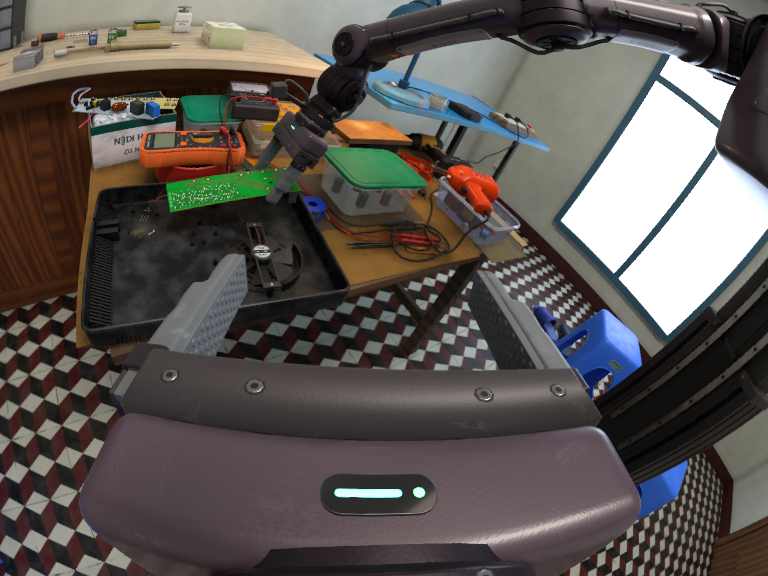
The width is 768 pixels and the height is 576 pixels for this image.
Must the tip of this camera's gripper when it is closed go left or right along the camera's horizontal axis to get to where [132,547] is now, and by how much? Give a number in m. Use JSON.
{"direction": "left", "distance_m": 0.031}

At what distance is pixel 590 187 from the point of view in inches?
80.09

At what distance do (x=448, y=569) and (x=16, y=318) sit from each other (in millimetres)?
1452

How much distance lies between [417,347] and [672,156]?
202.3cm

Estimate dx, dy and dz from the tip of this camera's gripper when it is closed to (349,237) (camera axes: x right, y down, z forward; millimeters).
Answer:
(-56, -94, 496)

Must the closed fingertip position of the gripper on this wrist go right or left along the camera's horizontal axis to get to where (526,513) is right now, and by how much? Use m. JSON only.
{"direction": "right", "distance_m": 0.035}

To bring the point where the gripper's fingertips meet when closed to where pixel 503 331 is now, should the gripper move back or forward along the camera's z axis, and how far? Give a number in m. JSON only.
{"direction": "back", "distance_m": 0.034}

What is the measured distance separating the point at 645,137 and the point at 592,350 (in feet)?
5.281

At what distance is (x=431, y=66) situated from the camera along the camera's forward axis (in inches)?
70.12

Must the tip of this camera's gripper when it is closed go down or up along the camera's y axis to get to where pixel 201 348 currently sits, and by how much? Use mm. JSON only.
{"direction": "down", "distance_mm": 24}

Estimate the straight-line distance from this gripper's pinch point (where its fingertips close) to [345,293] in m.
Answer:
0.344

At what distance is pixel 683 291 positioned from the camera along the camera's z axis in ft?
5.449

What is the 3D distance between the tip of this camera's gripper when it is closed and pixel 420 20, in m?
0.395

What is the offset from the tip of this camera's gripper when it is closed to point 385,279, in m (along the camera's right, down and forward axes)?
(0.014, -0.012, 0.454)

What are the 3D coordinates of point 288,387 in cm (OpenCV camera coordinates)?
(-2.0, 2.1, 6.9)

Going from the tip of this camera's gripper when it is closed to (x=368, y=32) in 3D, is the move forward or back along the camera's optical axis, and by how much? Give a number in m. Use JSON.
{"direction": "forward", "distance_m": 0.228}

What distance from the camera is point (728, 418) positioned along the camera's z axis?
26.8cm

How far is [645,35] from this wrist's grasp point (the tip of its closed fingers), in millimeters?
444

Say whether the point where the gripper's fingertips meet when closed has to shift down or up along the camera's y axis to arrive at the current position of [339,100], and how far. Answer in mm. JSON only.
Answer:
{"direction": "up", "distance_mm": 286}

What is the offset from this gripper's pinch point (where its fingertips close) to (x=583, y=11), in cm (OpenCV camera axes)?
(23.3, -30.4, 8.5)
